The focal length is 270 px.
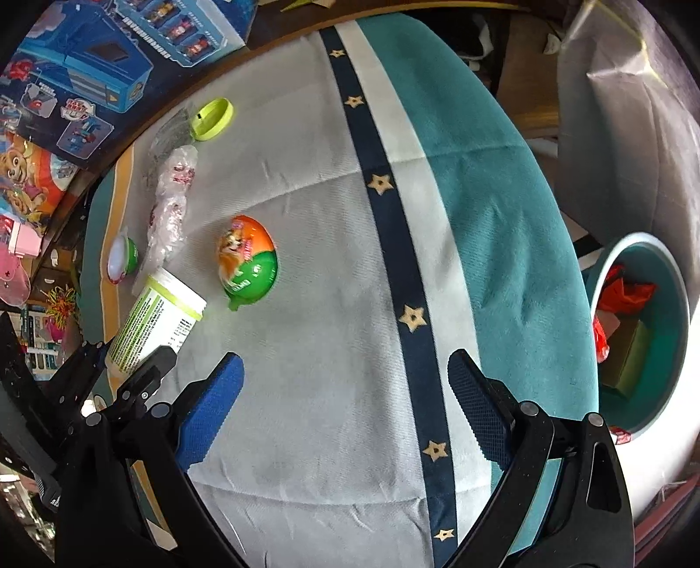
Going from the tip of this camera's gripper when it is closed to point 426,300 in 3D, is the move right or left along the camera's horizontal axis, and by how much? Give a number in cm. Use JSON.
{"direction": "right", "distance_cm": 4.7}

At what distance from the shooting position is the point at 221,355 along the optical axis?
189 mm

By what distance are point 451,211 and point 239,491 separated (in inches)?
11.10

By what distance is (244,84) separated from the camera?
9.07 inches

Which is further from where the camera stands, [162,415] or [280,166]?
[280,166]

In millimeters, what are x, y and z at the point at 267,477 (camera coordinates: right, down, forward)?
(-62, 156, 165)

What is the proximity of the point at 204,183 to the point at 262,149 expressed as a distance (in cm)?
6.6

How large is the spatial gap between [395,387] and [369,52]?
0.30 metres

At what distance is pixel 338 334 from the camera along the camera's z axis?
0.17 metres

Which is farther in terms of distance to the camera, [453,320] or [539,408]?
[453,320]

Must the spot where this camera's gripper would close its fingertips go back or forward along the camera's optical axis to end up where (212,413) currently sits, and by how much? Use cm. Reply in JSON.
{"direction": "back", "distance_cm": 5.1}

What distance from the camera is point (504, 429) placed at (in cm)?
6.1

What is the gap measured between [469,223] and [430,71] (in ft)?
0.50

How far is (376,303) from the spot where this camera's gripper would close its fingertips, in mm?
45

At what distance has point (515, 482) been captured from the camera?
39mm

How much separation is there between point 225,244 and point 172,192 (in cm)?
8.9

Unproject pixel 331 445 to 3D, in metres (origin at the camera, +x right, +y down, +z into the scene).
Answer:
(-0.010, 0.112, 0.159)

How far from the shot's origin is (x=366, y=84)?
7.49 inches

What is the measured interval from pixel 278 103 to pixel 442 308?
0.23 metres

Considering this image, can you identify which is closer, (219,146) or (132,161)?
(219,146)

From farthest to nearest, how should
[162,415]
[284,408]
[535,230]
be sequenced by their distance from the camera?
[284,408] → [535,230] → [162,415]

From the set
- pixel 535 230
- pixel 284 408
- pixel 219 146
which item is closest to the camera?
pixel 535 230

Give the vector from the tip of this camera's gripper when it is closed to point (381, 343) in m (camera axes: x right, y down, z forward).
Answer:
(0.021, 0.002, 0.031)

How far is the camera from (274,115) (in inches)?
8.25

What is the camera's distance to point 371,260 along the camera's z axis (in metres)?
0.17

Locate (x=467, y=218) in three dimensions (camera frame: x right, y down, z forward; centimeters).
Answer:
(7.7, -4.0, 15.6)

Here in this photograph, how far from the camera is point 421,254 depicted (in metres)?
0.16
